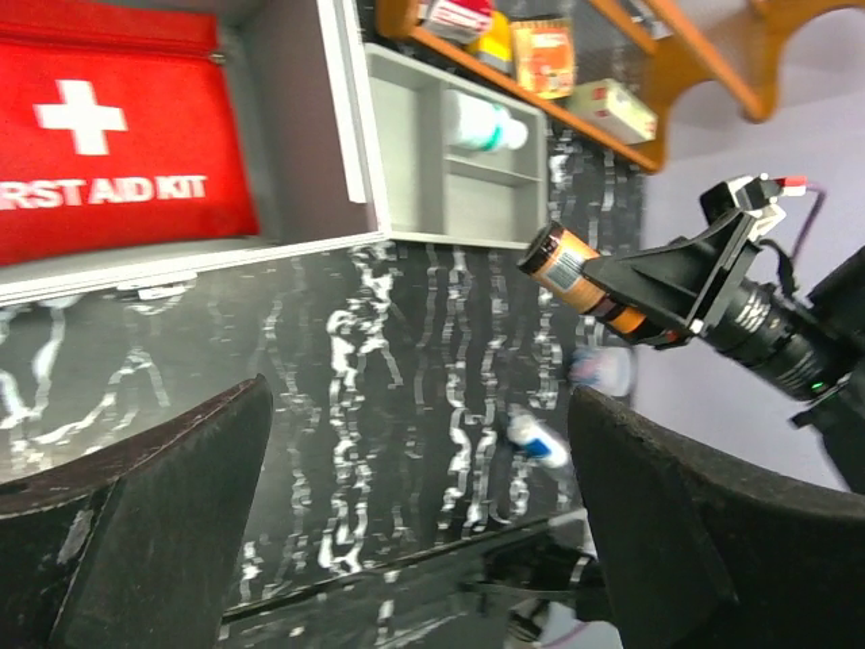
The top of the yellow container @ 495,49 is 0.03m above the work surface.
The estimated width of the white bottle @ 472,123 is 0.04m.
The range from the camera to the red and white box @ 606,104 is 0.59m.
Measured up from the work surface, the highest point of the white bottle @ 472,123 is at 0.05m.
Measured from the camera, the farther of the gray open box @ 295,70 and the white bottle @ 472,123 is the white bottle.
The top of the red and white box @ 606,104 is 0.06m above the work surface.
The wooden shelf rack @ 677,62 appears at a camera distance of 0.73m.
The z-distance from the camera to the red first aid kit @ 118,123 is 0.27m.
